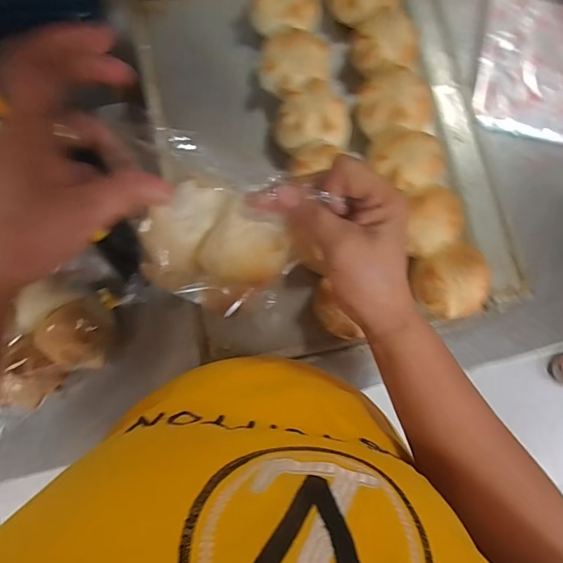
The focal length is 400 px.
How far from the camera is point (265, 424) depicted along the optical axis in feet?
0.814

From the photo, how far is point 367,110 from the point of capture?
0.433 metres

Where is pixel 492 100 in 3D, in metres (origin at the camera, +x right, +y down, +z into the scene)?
(0.271, -0.232, 0.513)

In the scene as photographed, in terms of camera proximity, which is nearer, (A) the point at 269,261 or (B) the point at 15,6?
(A) the point at 269,261

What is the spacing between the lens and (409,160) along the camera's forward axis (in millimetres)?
425

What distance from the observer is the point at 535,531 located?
0.782 feet

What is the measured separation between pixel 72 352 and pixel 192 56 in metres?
0.358

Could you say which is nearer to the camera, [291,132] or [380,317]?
[380,317]

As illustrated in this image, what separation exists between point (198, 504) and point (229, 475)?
20mm

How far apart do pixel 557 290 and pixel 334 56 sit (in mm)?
396

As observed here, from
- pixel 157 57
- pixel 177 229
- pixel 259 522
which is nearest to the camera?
pixel 259 522

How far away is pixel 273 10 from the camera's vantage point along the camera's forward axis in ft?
1.499

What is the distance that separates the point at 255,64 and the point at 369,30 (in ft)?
0.438

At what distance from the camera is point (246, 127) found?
18.35 inches

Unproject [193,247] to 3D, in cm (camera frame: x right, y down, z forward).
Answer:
(-6.5, -2.5, 29.9)

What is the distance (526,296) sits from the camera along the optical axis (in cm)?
46.9

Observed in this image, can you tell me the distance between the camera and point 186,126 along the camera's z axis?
46.5cm

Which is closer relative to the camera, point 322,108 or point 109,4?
point 322,108

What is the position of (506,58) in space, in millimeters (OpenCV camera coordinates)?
(286, -283, 510)

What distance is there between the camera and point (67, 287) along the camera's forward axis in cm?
42.6

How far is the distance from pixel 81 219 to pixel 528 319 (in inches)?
19.49

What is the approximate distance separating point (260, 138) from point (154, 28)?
182 mm

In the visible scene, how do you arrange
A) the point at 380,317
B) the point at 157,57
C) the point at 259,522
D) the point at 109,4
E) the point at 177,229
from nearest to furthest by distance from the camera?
the point at 259,522 → the point at 380,317 → the point at 177,229 → the point at 157,57 → the point at 109,4
